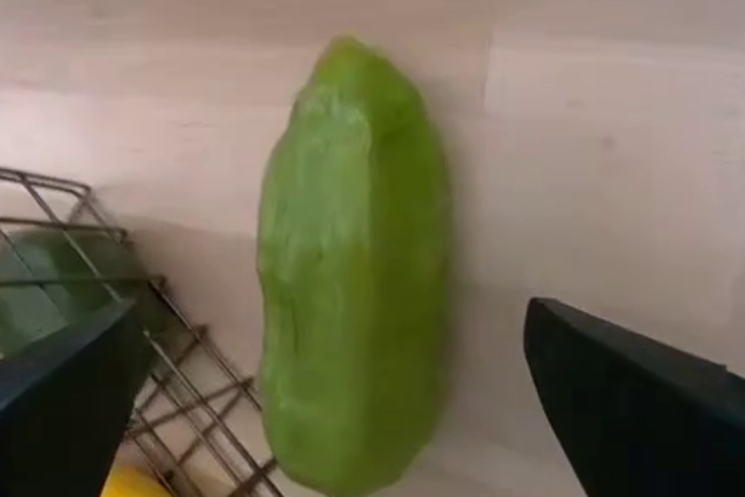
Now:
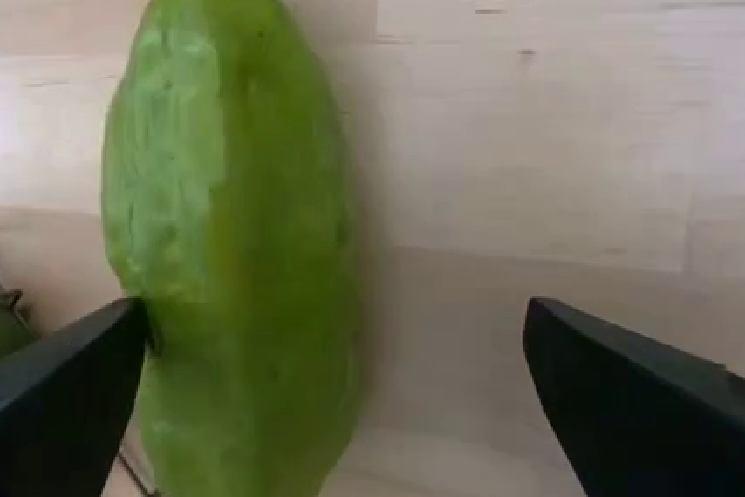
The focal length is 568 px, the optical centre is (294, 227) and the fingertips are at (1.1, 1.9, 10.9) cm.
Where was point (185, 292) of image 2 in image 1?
[326, 301]
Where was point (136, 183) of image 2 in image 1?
[294, 215]
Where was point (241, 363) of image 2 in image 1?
[361, 362]
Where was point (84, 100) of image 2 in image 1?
[225, 140]
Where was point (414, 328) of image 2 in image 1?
[491, 350]
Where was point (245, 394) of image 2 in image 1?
[360, 387]
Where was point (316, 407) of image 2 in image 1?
[416, 401]
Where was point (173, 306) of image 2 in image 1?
[315, 311]
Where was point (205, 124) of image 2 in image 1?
[354, 176]
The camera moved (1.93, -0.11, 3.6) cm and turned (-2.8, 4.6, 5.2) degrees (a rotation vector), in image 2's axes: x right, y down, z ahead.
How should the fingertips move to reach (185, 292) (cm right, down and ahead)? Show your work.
Match in image 1: (326, 301)
Lens distortion: small
Without the rotation = (326, 301) rotated by (2.8, -4.6, -5.2) degrees = (286, 272)
Disparity in x = 286 − 185 = 101 px
Pixels from centre = 286 − 294 = -8 px
Depth = (focal length × move right − pixels from centre × move ahead) ÷ disparity = (568 × 1.93 − (-8) × 3.6) ÷ 101 = (1096.24 − (-28.8)) ÷ 101 = 1125.04 ÷ 101 = 11.1 cm
Right of the camera = (x − centre x) × depth ÷ focal length = (185 − 294) × 11.1 ÷ 568 = -2.1 cm
Down from the camera = (y − centre y) × depth ÷ focal length = (292 − 227) × 11.1 ÷ 568 = 1.3 cm
Offset = (right, down, depth) − fingertips = (-2.1, 1.3, 11.1) − (1.1, 1.9, 10.9) = (-3.2, -0.6, 0.2) cm
Would closing now pinch that exact spot? maybe
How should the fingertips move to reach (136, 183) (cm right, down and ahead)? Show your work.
Match in image 1: (294, 215)
Lens distortion: small
Without the rotation = (294, 215) rotated by (2.8, -4.6, -5.2) degrees = (246, 189)
Disparity in x = 246 − 136 = 110 px
Pixels from centre = 246 − 294 = -48 px
Depth = (focal length × move right − pixels from centre × move ahead) ÷ disparity = (568 × 1.93 − (-48) × 3.6) ÷ 110 = (1096.24 − (-172.8)) ÷ 110 = 1269.04 ÷ 110 = 11.5 cm
Right of the camera = (x − centre x) × depth ÷ focal length = (136 − 294) × 11.5 ÷ 568 = -3.2 cm
Down from the camera = (y − centre y) × depth ÷ focal length = (183 − 227) × 11.5 ÷ 568 = -0.9 cm
Offset = (right, down, depth) − fingertips = (-3.2, -0.9, 11.5) − (1.1, 1.9, 10.9) = (-4.3, -2.8, 0.6) cm
Would closing now pinch that exact spot? no
